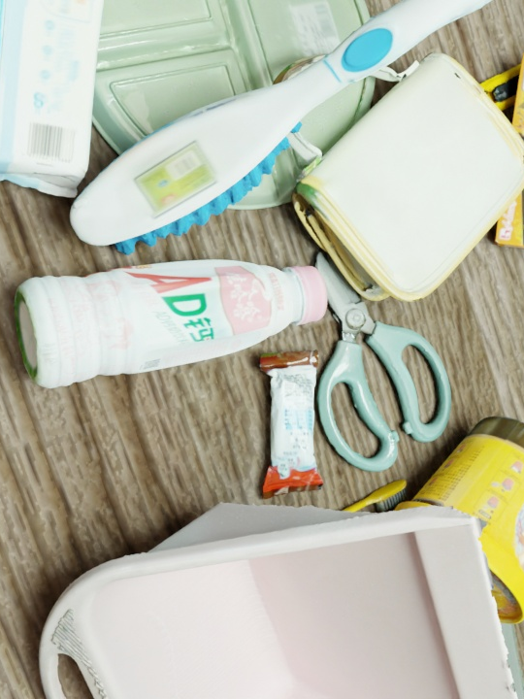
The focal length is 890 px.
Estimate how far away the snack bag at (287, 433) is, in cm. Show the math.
Endpoints: (288, 352), (293, 491)
Real size ~ 9.9 cm
Size in the image = sqrt((293 - 288)**2 + (491 - 352)**2) = 139 px
Distance = focal length * real size / size in the image = 890 * 9.9 / 139 = 63.4 cm
